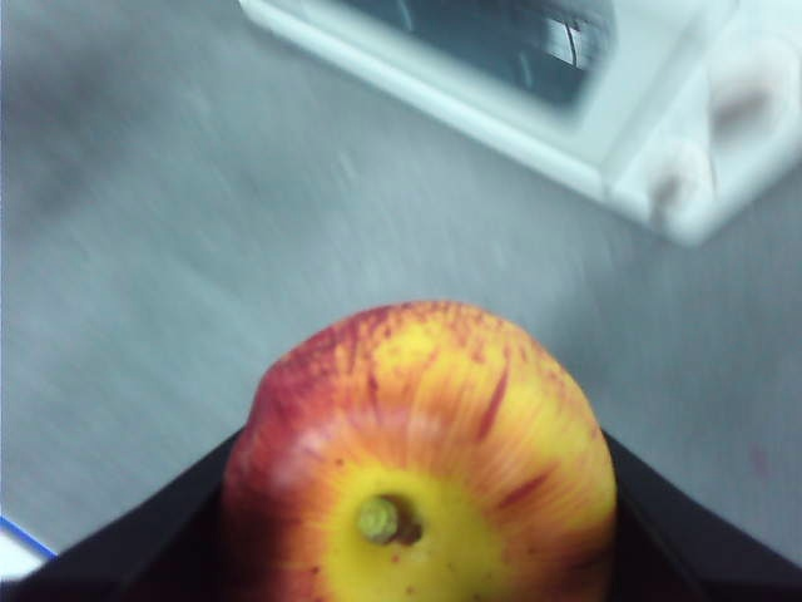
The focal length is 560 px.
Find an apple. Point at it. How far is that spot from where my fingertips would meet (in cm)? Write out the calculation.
Where the fingertips would meet: pixel (415, 435), depth ≈ 12.3 cm
Apple: pixel (426, 464), depth ≈ 7.6 cm
Forward = object depth - fingertip depth = 7.6 - 12.3 = -4.7 cm
Right of the fingertips ≈ 0.1 cm
Down from the fingertips ≈ -0.7 cm
Distance = √(forward² + right² + down²) = √((-4.7)² + 0.1² + (-0.7)²) = 4.8 cm
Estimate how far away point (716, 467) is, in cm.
34.2
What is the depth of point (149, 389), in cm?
35.6
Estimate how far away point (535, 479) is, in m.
0.076
